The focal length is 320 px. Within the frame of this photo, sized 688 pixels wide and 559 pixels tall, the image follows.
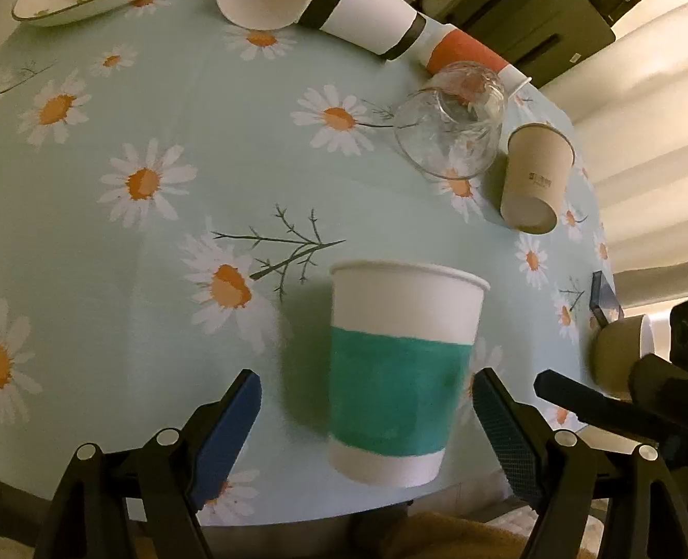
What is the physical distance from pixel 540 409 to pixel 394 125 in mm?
269

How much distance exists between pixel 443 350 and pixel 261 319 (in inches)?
3.50

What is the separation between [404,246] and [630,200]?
916mm

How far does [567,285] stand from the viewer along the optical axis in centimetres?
28.1

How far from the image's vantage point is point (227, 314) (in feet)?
0.49

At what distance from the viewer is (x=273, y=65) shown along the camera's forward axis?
19.0 cm

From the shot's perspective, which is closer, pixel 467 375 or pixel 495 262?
pixel 467 375

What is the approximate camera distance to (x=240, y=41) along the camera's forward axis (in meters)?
0.18

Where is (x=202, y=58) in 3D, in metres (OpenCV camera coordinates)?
(-0.102, -0.154, 0.168)

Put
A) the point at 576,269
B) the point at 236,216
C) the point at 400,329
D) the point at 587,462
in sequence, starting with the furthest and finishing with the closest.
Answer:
the point at 576,269, the point at 236,216, the point at 400,329, the point at 587,462

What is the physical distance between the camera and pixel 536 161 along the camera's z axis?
21.8 cm

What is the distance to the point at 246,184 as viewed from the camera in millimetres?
166

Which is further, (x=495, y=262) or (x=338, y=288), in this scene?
(x=495, y=262)

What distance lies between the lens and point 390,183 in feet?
0.68

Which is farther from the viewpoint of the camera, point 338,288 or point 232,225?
point 232,225

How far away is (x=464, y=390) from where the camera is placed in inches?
7.73

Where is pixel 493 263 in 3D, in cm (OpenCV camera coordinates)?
(11.7, -1.3, 23.3)

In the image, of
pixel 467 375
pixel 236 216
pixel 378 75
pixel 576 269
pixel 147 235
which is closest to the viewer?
pixel 147 235

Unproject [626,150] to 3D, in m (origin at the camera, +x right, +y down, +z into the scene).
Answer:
(0.838, -0.406, 0.620)

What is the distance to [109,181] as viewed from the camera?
0.438ft

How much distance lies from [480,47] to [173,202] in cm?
27.4

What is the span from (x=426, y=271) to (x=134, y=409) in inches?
5.72

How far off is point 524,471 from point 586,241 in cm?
39.1
